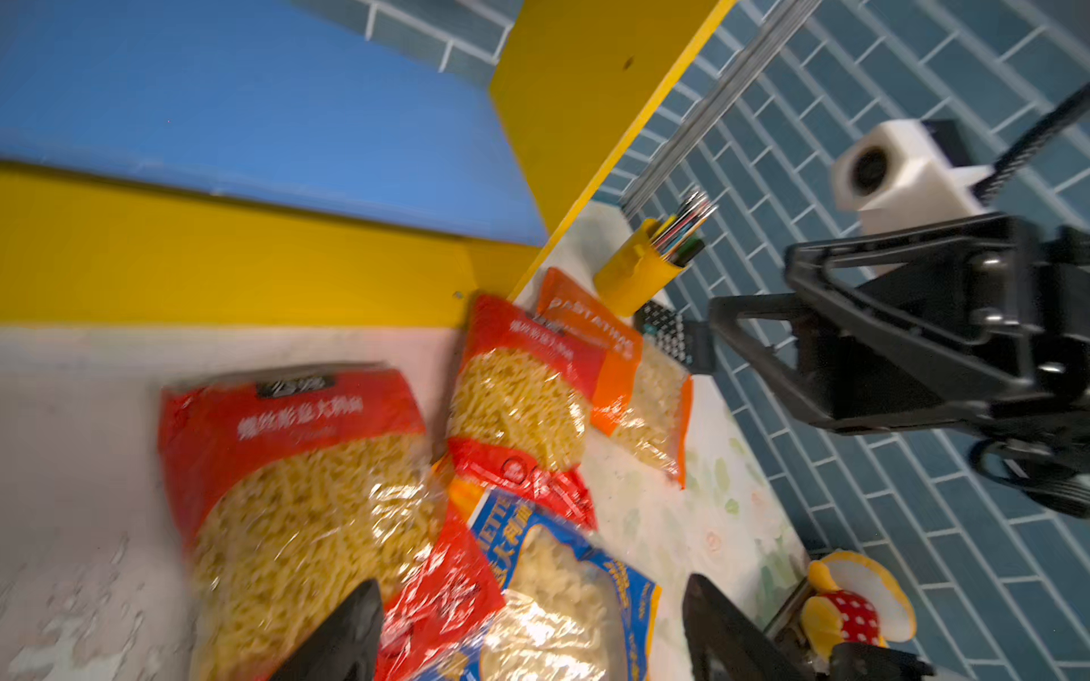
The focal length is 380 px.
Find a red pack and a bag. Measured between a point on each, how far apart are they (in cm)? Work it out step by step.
Red pack: at (528, 374), depth ≈ 37.5 cm
Bag: at (308, 504), depth ≈ 23.7 cm
Offset in the image plane ≈ 15.4 cm
Depth offset = 37.5 - 23.7 = 13.8 cm
Distance = sqrt(offset in the image plane^2 + depth offset^2) = sqrt(15.4^2 + 13.8^2) = 20.7 cm
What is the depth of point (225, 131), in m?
0.227
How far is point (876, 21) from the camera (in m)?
0.535
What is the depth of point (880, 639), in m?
0.490
